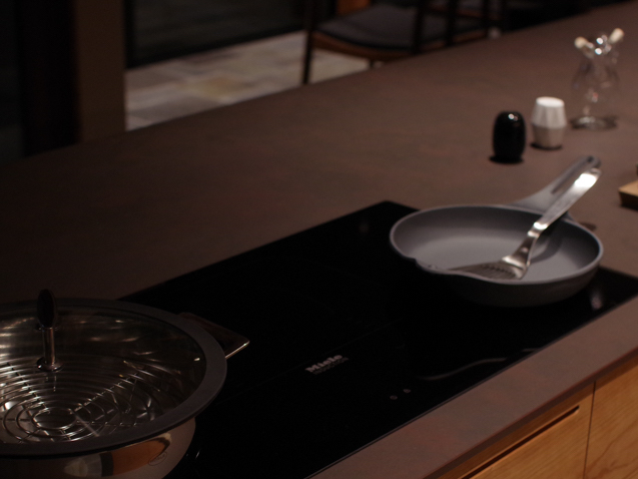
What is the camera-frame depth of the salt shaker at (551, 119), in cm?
209.3
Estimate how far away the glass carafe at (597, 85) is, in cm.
219.1
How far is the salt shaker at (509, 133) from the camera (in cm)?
202.1
